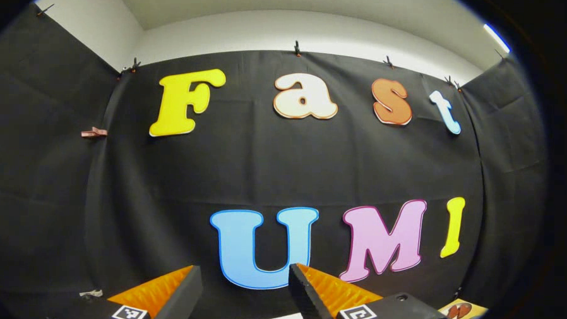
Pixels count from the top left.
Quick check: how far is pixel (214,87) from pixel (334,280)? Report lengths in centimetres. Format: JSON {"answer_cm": 79.2}
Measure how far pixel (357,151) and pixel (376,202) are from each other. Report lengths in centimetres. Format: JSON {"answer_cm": 20.7}
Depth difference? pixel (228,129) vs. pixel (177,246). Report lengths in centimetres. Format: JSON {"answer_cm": 14.6}
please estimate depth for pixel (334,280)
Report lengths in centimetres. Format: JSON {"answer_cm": 10.6}
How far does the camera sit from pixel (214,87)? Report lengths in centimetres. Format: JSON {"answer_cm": 71.5}
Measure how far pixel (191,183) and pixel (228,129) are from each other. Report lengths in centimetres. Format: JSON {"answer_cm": 24.2}
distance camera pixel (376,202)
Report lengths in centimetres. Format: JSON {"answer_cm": 62.3}
